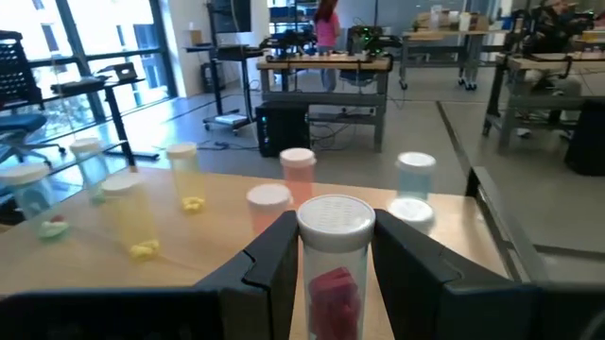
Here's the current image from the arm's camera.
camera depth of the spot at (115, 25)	4.2 m
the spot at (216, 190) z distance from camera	0.3 m
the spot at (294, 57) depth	3.2 m
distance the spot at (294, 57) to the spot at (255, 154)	1.1 m
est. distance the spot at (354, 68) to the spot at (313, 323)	3.0 m
